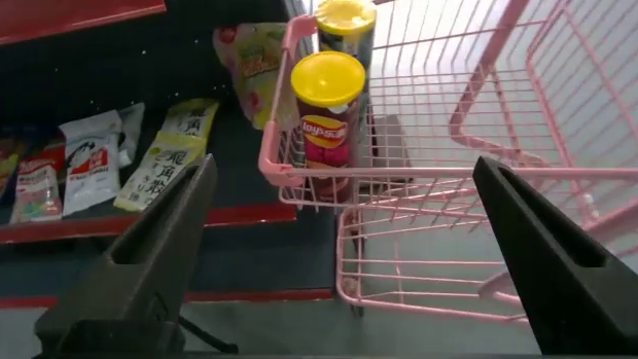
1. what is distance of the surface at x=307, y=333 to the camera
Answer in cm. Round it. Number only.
97
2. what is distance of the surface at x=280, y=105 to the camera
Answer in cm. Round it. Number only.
45
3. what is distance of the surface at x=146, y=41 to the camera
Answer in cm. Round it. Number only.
67
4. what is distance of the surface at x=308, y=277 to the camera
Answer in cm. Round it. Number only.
93
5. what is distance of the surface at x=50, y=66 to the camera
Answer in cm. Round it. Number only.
73
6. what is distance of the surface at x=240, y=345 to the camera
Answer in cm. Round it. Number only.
100
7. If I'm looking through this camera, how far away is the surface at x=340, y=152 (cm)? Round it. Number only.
37
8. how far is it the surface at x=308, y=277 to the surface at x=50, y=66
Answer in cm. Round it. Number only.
78
